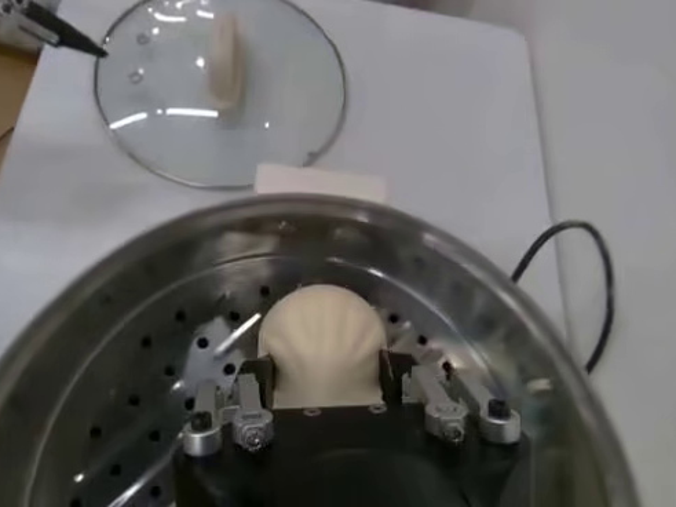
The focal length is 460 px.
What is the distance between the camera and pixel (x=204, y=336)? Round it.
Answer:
27 cm
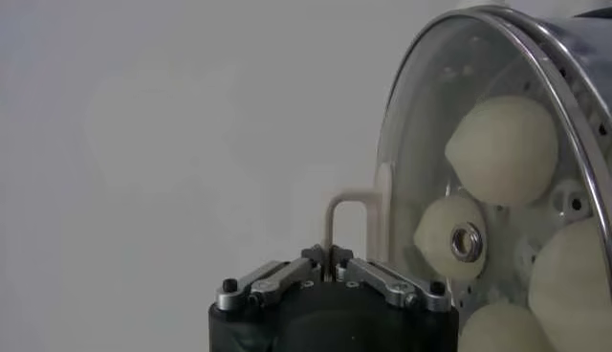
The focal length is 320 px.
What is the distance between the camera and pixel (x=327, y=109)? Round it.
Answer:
51 cm
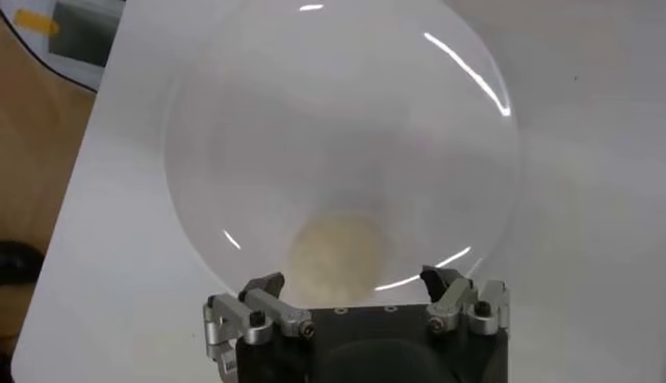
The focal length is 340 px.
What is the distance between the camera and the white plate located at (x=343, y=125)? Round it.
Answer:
32 cm
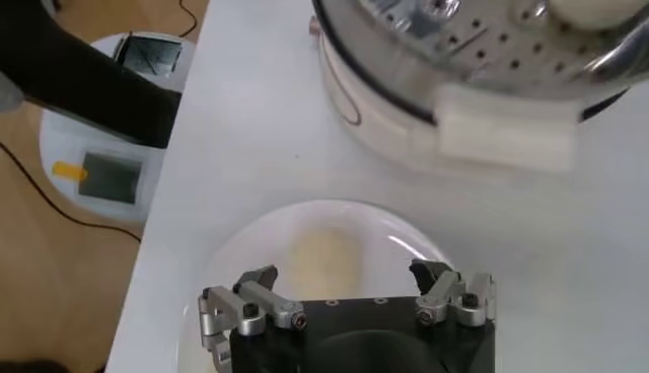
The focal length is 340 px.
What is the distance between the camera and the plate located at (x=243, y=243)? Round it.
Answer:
36 cm
